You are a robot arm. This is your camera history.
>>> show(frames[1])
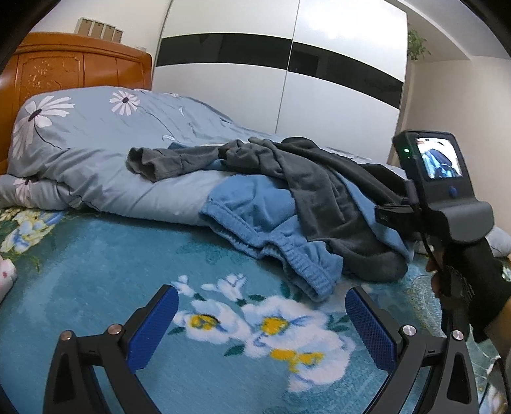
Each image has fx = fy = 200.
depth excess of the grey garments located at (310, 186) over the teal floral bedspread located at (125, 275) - 10 cm
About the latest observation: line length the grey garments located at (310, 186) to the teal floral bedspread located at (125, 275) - 27 cm
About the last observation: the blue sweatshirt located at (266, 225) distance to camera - 27 cm
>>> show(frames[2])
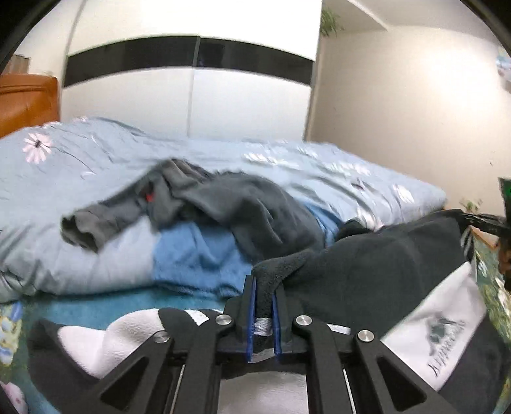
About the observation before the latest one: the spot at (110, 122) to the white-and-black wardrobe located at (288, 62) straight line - 129 cm
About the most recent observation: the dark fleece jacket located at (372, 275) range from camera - 14 cm
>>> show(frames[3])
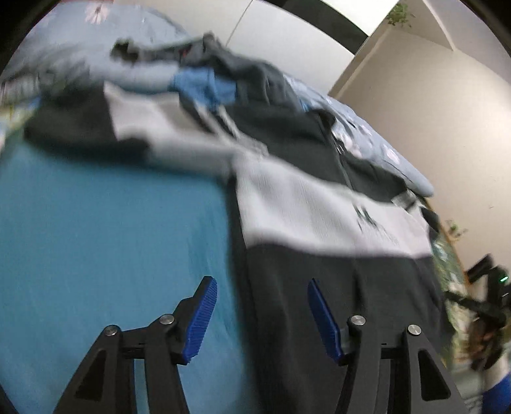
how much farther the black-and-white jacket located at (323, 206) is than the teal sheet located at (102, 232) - 10 cm
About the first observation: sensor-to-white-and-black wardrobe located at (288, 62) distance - 120 cm
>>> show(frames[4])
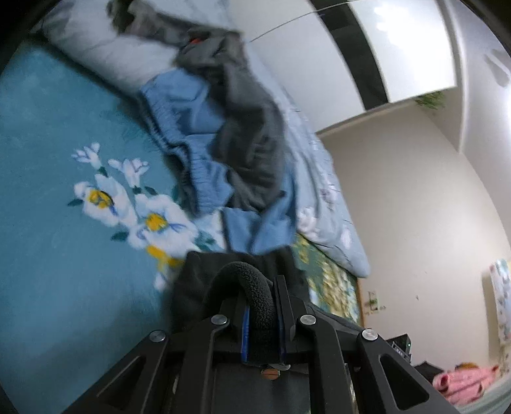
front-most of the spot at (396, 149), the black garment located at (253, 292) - the black garment located at (253, 292)
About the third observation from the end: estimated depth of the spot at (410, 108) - 149 cm
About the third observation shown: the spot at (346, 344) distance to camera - 6 cm
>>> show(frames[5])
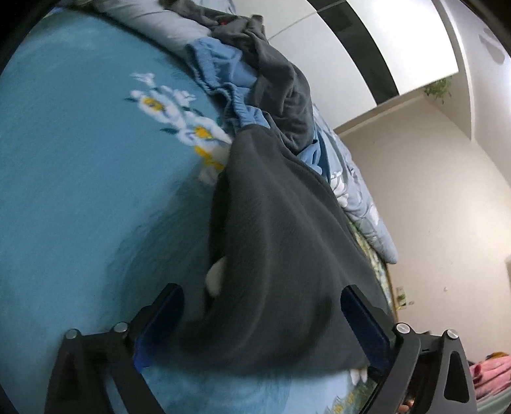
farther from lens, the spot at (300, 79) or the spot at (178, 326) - the spot at (300, 79)
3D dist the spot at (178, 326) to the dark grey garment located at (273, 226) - 8 cm
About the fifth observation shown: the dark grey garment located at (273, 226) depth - 11 cm
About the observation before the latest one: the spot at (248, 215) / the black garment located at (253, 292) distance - 22 cm
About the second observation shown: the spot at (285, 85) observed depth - 144 cm
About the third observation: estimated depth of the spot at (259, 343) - 12 cm
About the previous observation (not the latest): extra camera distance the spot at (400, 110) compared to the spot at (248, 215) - 194 cm
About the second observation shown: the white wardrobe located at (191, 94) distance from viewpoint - 123 cm
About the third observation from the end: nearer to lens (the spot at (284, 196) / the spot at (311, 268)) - the spot at (311, 268)
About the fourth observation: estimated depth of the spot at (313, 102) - 144 cm
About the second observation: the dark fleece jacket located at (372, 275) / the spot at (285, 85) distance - 169 cm
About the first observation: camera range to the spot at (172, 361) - 12 cm
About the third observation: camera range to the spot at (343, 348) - 6 cm
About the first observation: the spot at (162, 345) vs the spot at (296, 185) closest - the spot at (162, 345)
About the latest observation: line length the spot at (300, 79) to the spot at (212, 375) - 42 cm
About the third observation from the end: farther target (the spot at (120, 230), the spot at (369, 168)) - the spot at (369, 168)
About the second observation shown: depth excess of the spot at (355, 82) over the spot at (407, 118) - 45 cm
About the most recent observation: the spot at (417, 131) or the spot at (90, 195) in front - the spot at (90, 195)
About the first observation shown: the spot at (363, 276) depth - 22 cm
